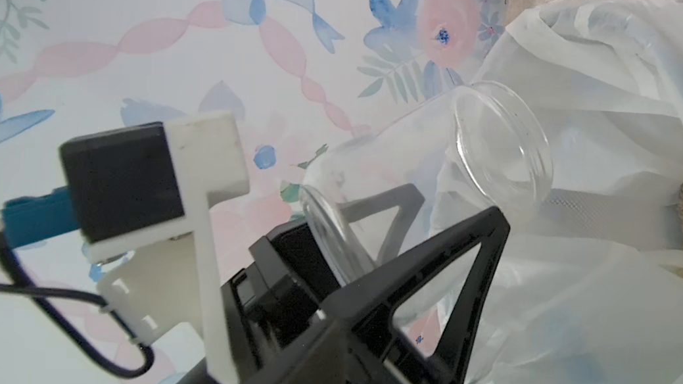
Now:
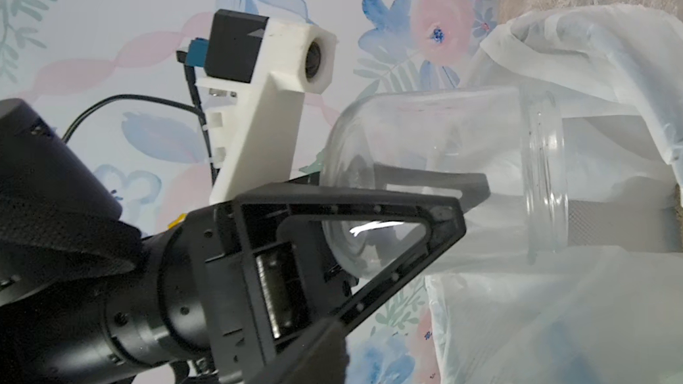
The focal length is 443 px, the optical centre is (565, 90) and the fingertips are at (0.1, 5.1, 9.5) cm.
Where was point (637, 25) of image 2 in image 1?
[671, 20]
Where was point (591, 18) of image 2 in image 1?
[627, 9]
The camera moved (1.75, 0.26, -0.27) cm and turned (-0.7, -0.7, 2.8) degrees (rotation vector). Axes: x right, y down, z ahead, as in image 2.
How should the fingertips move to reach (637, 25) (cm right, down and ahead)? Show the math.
In image 1: (671, 20)
Lens distortion: small
Corrected for the turn = (671, 20) rotated by (0.7, 0.7, -2.8) degrees = (673, 9)
Parallax in x = 673 - 637 = 36 px
Pixels from centre = 673 - 565 = 108 px
Depth = (focal length * move right - pixels from centre * move ahead) / parallax = (443 * 1.75 - 108 * (-0.27)) / 36 = (775.25 - (-29.16)) / 36 = 804.41 / 36 = 22.3 cm
Right of the camera: about 3.6 cm
Down from the camera: about -3.1 cm
From the fingertips = (right, down, depth) - fingertips = (3.6, -3.1, 22.3) - (0.1, 5.1, 9.5) = (3.5, -8.2, 12.8) cm
If I closed now, would that point be between the fingertips? no
